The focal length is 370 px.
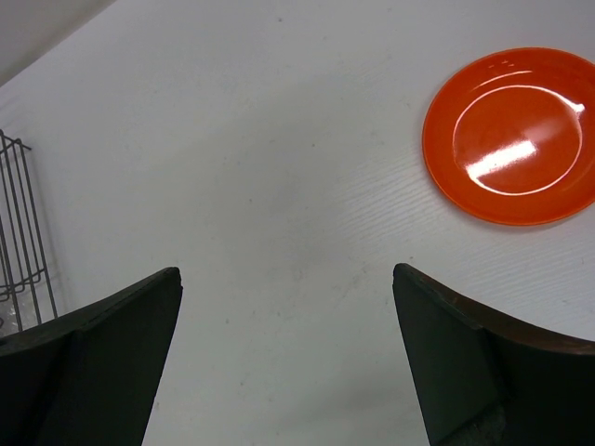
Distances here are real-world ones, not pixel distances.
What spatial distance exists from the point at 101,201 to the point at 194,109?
16.6cm

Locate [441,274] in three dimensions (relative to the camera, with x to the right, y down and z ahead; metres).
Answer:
(0.123, 0.043, 0.318)

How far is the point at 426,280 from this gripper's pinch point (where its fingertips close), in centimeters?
5.5

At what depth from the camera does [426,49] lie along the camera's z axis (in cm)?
34.5

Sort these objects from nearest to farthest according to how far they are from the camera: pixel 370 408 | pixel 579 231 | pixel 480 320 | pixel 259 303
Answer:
pixel 480 320 → pixel 579 231 → pixel 370 408 → pixel 259 303

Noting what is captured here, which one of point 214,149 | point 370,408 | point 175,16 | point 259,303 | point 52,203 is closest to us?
point 370,408

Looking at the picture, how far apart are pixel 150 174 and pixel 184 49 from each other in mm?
157

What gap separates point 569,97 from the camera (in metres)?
0.295

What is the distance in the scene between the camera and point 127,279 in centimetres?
42.8

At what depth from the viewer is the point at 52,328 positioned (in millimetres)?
86

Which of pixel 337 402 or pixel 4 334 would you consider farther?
pixel 4 334

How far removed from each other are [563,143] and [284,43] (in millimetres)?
285

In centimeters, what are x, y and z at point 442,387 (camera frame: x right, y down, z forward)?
(3.8, 4.3, 9.7)

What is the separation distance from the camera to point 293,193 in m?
0.372

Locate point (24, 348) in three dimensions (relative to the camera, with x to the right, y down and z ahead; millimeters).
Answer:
(-53, 24, 70)

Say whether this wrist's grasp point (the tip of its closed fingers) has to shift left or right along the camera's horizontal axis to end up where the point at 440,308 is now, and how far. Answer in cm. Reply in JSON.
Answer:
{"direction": "right", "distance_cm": 4.3}

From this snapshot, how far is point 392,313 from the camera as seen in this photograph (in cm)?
32.8

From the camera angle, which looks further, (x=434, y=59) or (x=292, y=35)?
(x=292, y=35)

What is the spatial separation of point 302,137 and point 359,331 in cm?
19.8

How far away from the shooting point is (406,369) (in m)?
0.319

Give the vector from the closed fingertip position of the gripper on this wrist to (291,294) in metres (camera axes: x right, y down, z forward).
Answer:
(-0.002, 0.048, 0.212)

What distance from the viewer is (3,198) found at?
0.515 meters

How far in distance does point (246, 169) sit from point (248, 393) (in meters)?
0.229

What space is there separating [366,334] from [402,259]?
0.245 feet

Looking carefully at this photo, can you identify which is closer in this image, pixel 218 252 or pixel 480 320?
pixel 480 320

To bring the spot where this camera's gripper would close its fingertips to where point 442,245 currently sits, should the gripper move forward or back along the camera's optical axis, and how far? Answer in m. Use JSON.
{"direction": "forward", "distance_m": 0.171}

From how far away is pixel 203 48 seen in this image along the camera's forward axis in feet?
1.415
